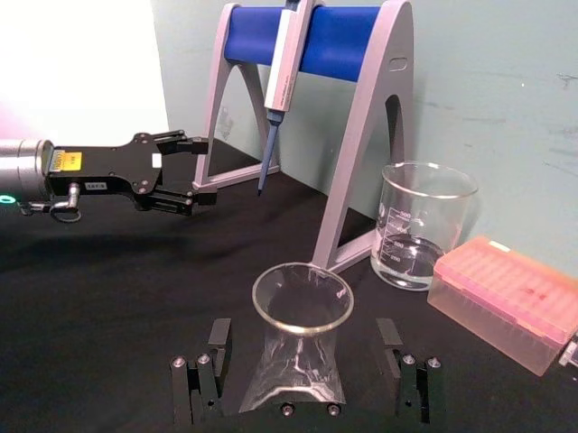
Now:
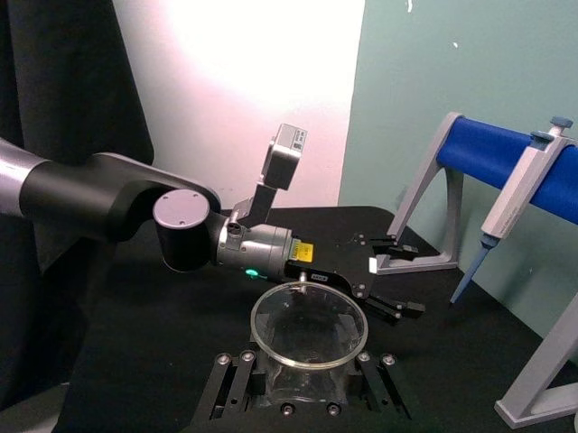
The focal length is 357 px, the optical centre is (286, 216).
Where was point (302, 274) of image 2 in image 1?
[72, 186]
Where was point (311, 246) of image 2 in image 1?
[79, 154]
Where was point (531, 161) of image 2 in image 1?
[288, 24]
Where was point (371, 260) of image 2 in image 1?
[155, 156]
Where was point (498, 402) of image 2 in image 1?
[309, 264]
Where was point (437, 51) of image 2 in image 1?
out of view
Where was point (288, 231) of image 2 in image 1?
[41, 139]
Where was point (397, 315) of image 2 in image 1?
[188, 201]
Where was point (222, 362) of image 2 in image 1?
on the gripper
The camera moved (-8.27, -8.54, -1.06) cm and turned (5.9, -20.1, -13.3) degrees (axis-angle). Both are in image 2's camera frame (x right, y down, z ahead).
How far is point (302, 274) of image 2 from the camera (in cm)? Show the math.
Same point in image 1: (72, 186)
Lens distortion: small
With the camera's turn undone = (72, 186) rotated by (-5.9, 20.1, 13.3) degrees = (224, 196)
Disparity in x = 224 − 302 = -78 px
Pixels from centre = 224 − 286 = -62 px
Depth = (focal length × move right − pixels from centre × move ahead) / disparity = (357 × (-8.27) − (-62) × (-1.06)) / (-78) = (-2952.39 − 65.72) / (-78) = -3018.11 / (-78) = 38.7 cm
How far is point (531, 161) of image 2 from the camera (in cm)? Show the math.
Same point in image 1: (288, 24)
Lens distortion: small
With the camera's turn undone = (288, 24) rotated by (-5.9, 20.1, 13.3) degrees = (458, 75)
Disparity in y = 75 − 161 = -86 px
Pixels from centre = 75 − 216 = -141 px
Depth = (focal length × move down − pixels from centre × move ahead) / disparity = (357 × (-8.54) − (-141) × (-1.06)) / (-86) = (-3048.78 − 149.46) / (-86) = -3198.24 / (-86) = 37.2 cm
